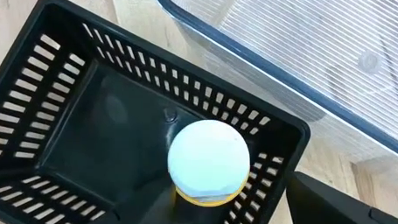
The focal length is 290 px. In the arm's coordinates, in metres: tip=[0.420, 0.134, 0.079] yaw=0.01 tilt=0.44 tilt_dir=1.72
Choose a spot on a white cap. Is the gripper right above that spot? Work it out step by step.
White cap: at (208, 158)
Spot straight below the gripper: (239, 188)
Offset right in the image ≈ -0.011 m
Offset up in the image ≈ 0.011 m
Image right, in the arm's axes = (cos(yaw), sin(yaw)) = (cos(0.01), sin(0.01)) = (1.000, 0.010)
Image up, in the arm's axes = (-sin(yaw), cos(yaw)) = (-0.010, 1.000)
Move = offset right × image right + offset up × image up = -0.011 × (1.000, 0.010) + 0.011 × (-0.010, 1.000) = (-0.011, 0.011) m
New position = tip + move = (0.420, 0.134) + (-0.011, 0.011) = (0.409, 0.145) m
Length of the move = √((-0.011)² + 0.011²) = 0.016 m
Lined up (within 0.02 m)? 0.016 < 0.02, so yes
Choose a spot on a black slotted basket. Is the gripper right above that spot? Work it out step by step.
Black slotted basket: at (64, 150)
Spot straight below the gripper: (239, 188)
Offset right in the image ≈ -0.116 m
Offset up in the image ≈ 0.018 m
Image right, in the arm's axes = (cos(yaw), sin(yaw)) = (cos(0.01), sin(0.01)) = (1.000, 0.010)
Image up, in the arm's axes = (-sin(yaw), cos(yaw)) = (-0.010, 1.000)
Move = offset right × image right + offset up × image up = -0.116 × (1.000, 0.010) + 0.018 × (-0.010, 1.000) = (-0.116, 0.017) m
New position = tip + move = (0.420, 0.134) + (-0.116, 0.017) = (0.304, 0.151) m
Length of the move = √((-0.116)² + 0.017²) = 0.117 m
Lined up (within 0.02 m)? 0.117 ≥ 0.02, so no
